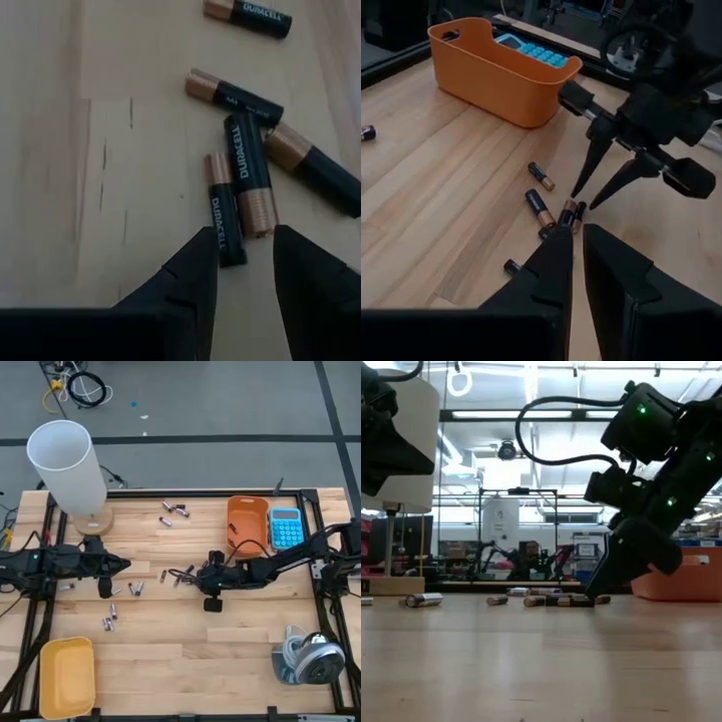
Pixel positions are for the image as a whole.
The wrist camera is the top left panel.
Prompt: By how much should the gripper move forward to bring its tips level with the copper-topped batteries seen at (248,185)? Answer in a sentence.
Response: Along the tool axis, the copper-topped batteries seen at (248,185) sits beyond the tool tip by 1.4 centimeters.

